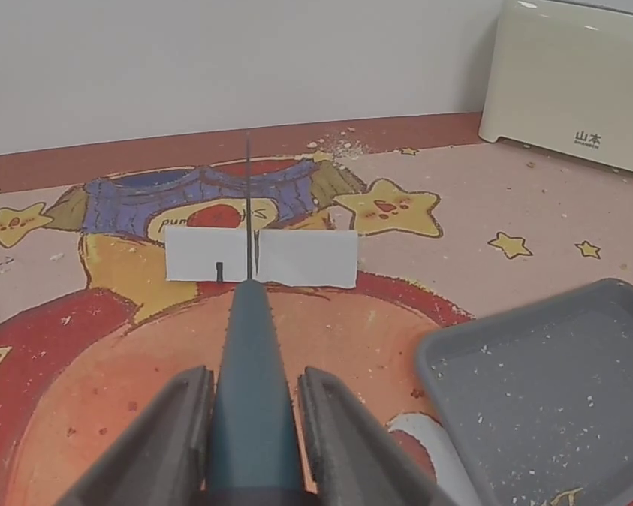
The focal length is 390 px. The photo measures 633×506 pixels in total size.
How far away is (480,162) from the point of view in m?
0.372

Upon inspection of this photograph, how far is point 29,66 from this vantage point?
31.6 centimetres

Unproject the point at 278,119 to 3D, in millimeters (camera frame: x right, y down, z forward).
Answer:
(-42, -154, 432)

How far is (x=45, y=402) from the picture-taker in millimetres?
158

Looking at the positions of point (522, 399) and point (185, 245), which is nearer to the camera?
point (522, 399)

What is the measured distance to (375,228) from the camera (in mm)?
284

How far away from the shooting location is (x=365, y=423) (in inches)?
3.09

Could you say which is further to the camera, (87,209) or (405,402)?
(87,209)

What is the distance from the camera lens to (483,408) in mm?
171

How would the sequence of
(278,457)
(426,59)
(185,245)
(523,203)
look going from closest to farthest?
(278,457), (185,245), (523,203), (426,59)

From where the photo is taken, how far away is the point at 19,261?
230 mm

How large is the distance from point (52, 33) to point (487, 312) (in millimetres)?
461

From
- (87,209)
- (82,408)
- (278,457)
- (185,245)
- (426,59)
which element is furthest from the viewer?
(426,59)

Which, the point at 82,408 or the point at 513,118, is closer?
the point at 82,408

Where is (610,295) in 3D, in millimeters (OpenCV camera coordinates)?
(183, 33, 219)

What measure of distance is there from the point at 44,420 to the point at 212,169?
0.256 metres

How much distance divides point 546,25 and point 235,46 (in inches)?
12.75

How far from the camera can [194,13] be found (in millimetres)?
334

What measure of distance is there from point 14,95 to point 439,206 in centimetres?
45.5

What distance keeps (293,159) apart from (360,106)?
5.49 inches

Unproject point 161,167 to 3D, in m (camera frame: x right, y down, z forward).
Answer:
(-0.149, -0.080, 0.349)

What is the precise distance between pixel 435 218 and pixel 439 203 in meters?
0.024

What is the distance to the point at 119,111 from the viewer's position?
0.376 m
